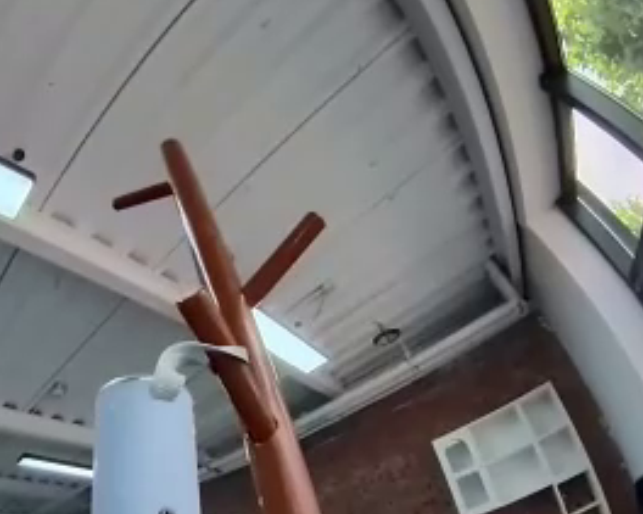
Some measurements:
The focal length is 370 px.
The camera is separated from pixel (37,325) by 182.9 centimeters.
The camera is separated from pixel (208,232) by 33.0 centimeters.
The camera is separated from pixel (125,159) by 155.3 centimeters.
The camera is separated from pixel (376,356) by 374.8 centimeters.
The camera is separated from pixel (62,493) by 330.7 centimeters.
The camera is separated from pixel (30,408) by 227.4 centimeters.
